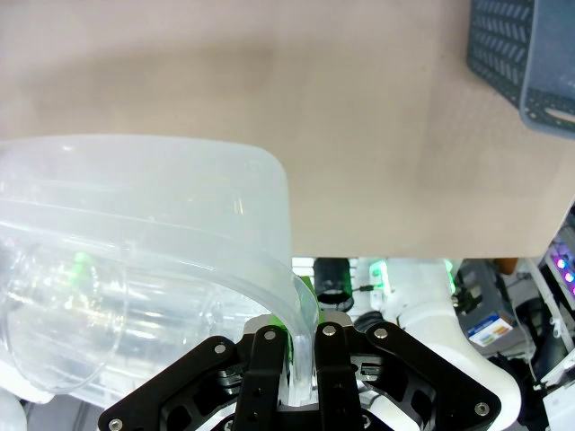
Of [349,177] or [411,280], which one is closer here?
[349,177]

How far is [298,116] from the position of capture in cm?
33.9

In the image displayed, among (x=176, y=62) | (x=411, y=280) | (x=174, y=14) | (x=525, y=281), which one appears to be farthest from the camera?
(x=525, y=281)

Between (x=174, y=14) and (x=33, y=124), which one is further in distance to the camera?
(x=33, y=124)

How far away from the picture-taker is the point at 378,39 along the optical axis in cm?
27.9

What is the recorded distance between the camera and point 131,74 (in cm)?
30.8

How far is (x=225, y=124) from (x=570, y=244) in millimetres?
1666

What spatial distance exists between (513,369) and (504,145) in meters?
2.405

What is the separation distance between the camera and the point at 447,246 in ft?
1.476

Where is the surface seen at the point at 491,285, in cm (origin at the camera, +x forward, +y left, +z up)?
(146.1, -106.8, -32.8)

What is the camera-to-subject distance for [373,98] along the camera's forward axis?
0.321m

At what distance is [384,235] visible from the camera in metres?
0.441

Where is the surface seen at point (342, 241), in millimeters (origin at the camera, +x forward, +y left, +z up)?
(452, -77, -27)

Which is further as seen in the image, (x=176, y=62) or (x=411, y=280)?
(x=411, y=280)

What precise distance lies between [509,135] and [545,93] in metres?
0.075

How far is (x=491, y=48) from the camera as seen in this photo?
0.749ft

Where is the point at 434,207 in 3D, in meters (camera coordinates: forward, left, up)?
(0.407, -0.195, 0.019)

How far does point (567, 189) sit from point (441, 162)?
0.244m

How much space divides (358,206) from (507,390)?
1.221 feet

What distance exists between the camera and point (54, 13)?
0.815 feet

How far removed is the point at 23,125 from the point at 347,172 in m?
0.453

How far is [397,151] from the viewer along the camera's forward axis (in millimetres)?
359

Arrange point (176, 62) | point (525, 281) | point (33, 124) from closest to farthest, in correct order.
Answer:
point (176, 62) → point (33, 124) → point (525, 281)
